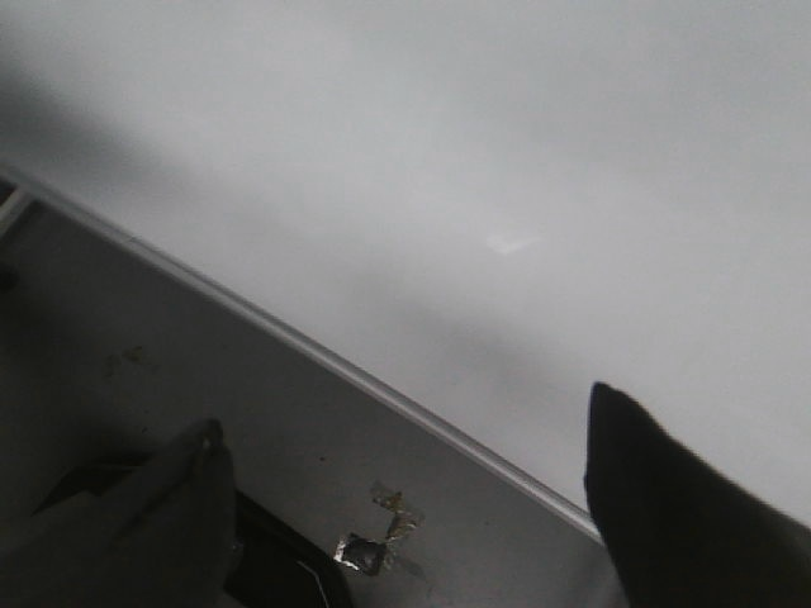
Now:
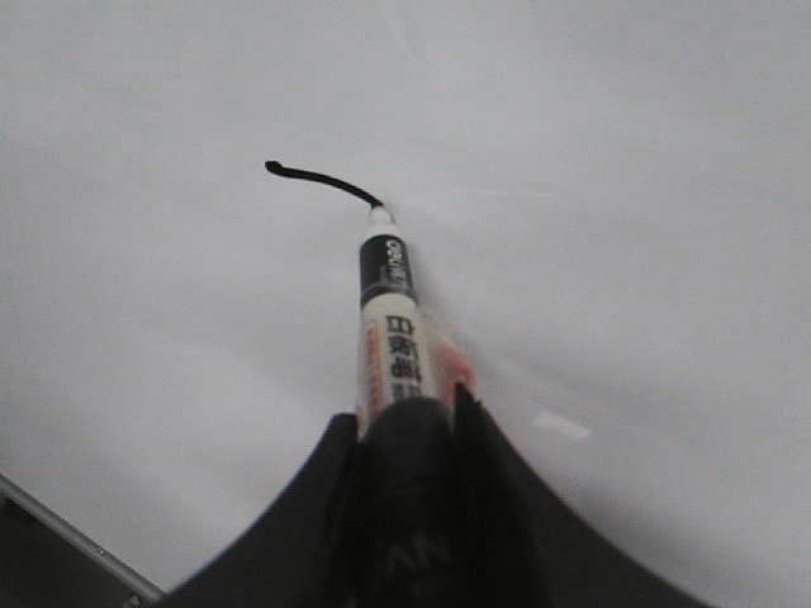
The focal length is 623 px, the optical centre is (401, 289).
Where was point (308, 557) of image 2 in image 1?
on the gripper
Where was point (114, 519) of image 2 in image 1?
[162, 200]
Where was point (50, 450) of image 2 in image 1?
[101, 131]
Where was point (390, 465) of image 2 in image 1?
on the gripper
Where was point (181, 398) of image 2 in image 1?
[252, 57]
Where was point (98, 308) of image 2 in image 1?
out of view
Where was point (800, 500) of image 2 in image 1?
[786, 90]
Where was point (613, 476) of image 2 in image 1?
[643, 88]
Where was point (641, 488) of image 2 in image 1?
[663, 96]
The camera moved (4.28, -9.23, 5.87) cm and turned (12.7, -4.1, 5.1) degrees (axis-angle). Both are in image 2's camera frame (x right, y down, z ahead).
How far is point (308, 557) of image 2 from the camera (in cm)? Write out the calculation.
In image 1: it moves with the camera, so can't triangulate
Estimated depth ≈ 6.9 cm
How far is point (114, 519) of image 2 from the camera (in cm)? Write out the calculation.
In image 1: (162, 200)
Lens distortion: small
Without the rotation = (162, 200) rotated by (-12.7, 4.1, -5.1) degrees = (212, 358)
Disparity in y = 358 - 519 = -161 px
Pixels from centre = 358 - 289 = 69 px
Depth = (focal length × move down - pixels from centre × move ahead) / disparity = (623 × (-9.23) - 69 × 5.87) / (-161) = (-5750.29 - 405.03) / (-161) = -6155.32 / (-161) = 38.2 cm
